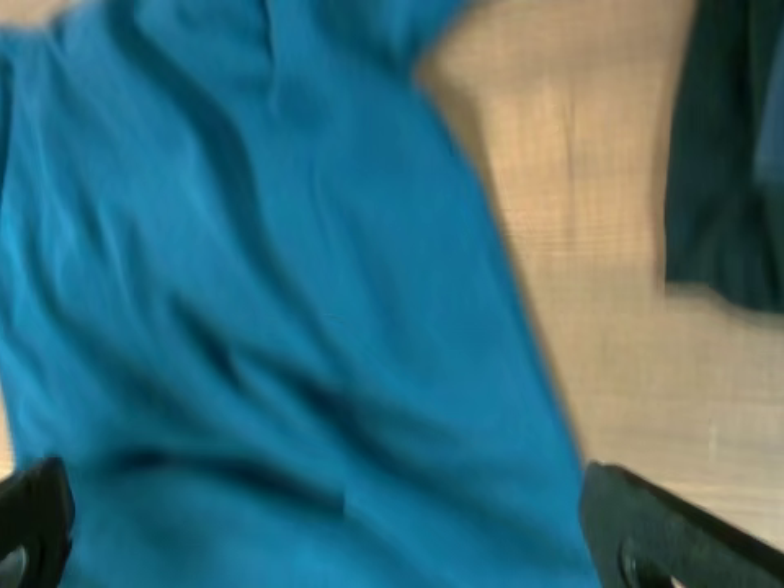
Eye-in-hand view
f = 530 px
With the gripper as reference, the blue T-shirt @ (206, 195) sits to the left.
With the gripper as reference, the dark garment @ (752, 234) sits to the right.
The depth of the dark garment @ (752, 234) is 229mm.
